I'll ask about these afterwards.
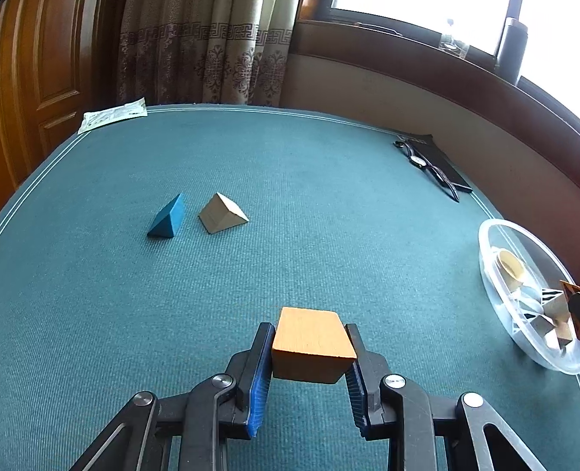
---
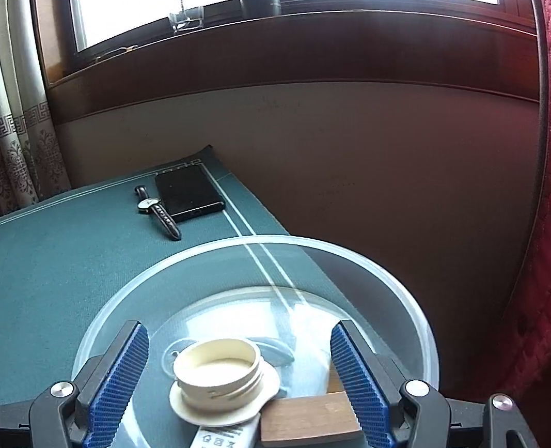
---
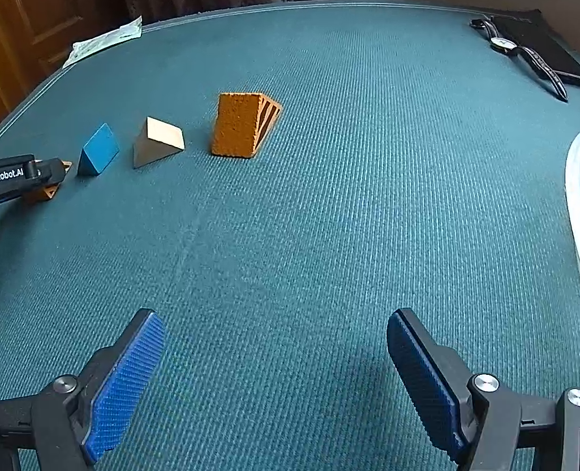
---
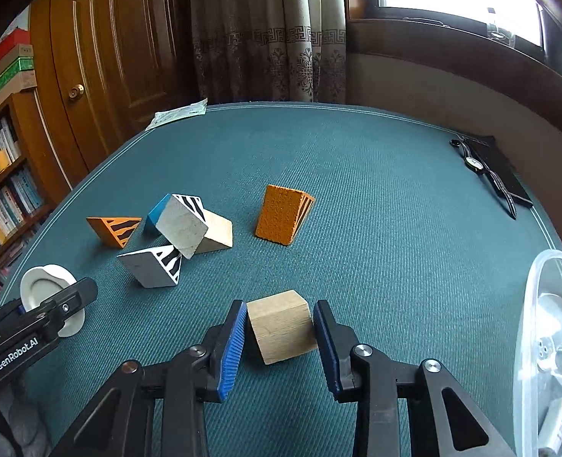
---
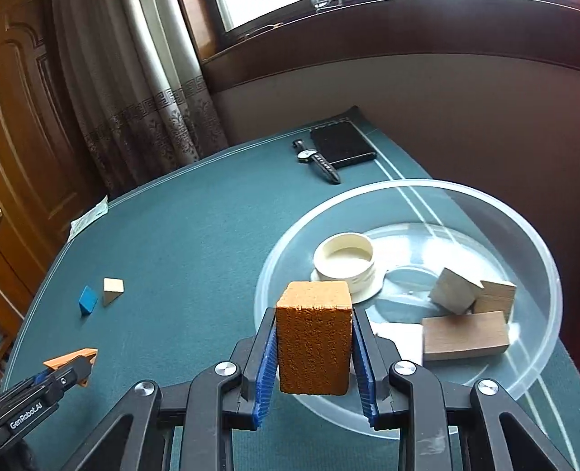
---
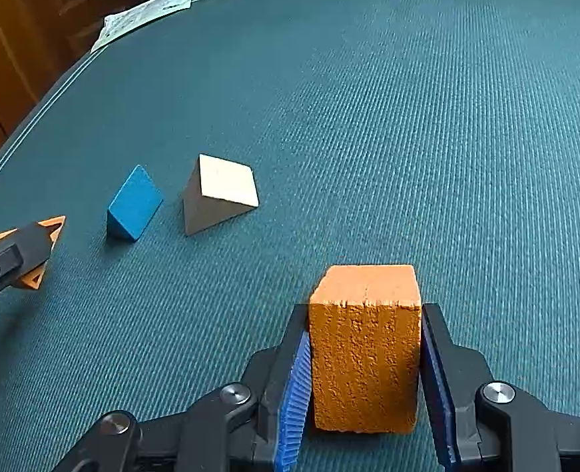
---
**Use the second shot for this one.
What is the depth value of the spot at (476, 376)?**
48.4 centimetres

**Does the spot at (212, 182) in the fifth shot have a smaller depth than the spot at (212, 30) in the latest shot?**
no

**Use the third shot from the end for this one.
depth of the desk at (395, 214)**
18.7 centimetres

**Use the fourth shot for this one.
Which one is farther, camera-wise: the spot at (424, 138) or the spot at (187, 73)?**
the spot at (187, 73)

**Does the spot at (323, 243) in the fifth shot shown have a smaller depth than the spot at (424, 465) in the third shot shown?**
no

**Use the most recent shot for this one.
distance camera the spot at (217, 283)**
16.9 centimetres

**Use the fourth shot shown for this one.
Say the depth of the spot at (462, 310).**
11.8 centimetres

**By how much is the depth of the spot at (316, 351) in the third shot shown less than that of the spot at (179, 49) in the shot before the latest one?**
49.4 centimetres

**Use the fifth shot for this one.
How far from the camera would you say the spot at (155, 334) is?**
24.5 centimetres

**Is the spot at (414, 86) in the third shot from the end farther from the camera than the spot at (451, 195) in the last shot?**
yes

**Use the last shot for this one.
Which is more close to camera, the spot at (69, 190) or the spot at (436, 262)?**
the spot at (436, 262)

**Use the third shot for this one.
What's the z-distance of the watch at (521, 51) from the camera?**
25.8 centimetres

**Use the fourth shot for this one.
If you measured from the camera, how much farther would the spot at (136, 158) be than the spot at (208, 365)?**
26.2 centimetres

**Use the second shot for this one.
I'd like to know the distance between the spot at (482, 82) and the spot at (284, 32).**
31.4 centimetres

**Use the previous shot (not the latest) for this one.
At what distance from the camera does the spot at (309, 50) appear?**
49.5 centimetres

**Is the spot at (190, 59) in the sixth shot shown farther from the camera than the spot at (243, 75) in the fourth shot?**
no

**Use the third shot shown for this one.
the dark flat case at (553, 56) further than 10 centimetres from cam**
yes

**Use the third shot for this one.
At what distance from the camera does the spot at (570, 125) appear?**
19.4 centimetres

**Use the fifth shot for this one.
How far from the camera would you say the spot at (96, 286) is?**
35.0 centimetres

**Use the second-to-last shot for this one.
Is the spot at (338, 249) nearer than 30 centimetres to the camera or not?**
yes

